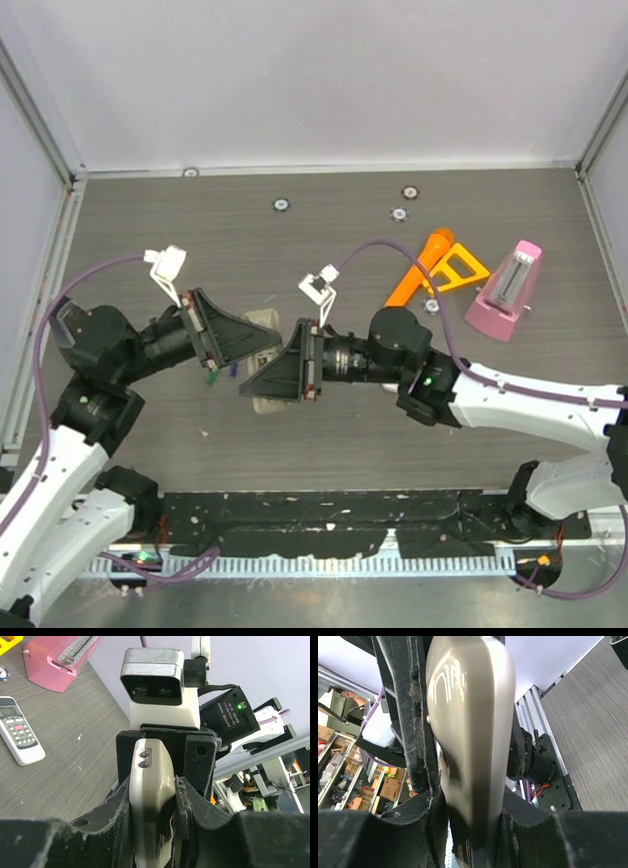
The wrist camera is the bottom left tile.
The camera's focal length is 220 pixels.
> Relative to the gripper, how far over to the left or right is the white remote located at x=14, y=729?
10.3 in left
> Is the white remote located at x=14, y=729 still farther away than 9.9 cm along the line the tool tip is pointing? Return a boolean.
True
